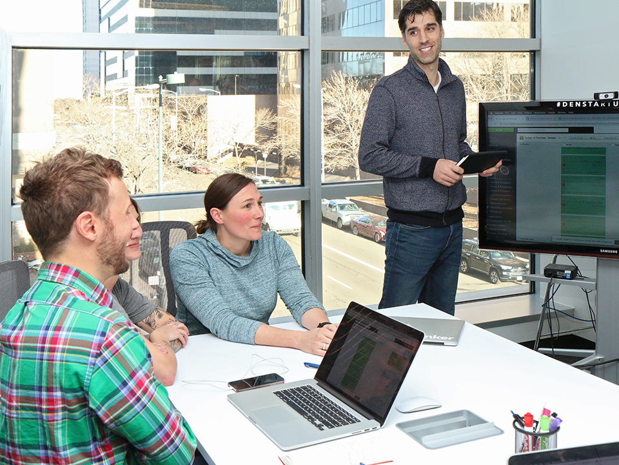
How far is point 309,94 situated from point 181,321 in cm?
170

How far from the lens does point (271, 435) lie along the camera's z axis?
1354mm

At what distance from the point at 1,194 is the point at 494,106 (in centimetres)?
234

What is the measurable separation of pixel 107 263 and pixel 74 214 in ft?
0.37

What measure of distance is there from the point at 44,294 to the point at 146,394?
0.83 ft

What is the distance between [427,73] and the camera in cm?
285

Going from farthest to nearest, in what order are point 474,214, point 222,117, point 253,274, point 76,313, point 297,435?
point 474,214 → point 222,117 → point 253,274 → point 297,435 → point 76,313

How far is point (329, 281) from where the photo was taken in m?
3.73

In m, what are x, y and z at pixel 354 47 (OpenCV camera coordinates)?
(0.26, -1.06, 3.55)

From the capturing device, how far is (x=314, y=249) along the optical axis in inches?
141

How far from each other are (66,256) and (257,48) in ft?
7.95

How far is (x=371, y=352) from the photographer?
1493 mm

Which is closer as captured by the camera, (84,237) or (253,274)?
(84,237)

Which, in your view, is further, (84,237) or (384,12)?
(384,12)

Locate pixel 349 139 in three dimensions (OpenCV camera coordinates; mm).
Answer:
(235, -553, 3680)

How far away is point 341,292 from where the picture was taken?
12.4ft

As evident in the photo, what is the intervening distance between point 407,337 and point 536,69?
338 cm

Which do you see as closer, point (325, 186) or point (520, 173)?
point (520, 173)

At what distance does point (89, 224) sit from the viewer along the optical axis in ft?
3.76

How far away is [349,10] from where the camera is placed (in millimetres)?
3572

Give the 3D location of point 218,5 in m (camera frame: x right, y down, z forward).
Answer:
(-0.48, -1.20, 3.28)

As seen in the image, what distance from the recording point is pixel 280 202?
3557mm

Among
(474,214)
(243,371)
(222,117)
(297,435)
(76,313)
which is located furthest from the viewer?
(474,214)
